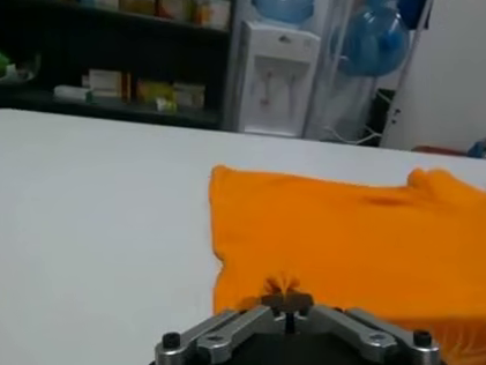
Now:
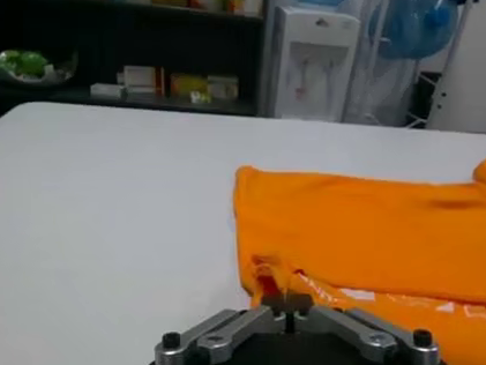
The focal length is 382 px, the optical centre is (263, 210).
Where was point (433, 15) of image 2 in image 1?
[386, 38]
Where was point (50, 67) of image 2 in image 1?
[12, 67]
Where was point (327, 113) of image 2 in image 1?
[289, 124]
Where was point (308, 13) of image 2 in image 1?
[272, 29]
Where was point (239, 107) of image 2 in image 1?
[205, 116]
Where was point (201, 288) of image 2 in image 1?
[161, 283]
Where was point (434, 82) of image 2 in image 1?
[389, 99]
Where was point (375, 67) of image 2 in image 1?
[335, 83]
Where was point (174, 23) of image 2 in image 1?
[142, 30]
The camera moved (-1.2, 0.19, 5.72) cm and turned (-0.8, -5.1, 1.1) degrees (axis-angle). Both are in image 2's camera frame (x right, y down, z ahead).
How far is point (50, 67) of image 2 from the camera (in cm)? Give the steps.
In image 1: (12, 67)
Lens distortion: small
With the camera's turn undone = (12, 67) rotated by (0.8, 5.1, -1.1) degrees = (54, 73)
Shift in y = 73 - 67 = 6 px, too small to triangulate
Depth ≈ 152.9 cm
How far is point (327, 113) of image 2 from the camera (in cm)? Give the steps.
In image 1: (289, 124)
Lens distortion: small
With the camera's turn undone = (289, 124) rotated by (0.8, 5.1, -1.1) degrees = (322, 117)
Shift in x = 322 - 327 = -5 px, too small to triangulate
Depth ≈ 163.2 cm
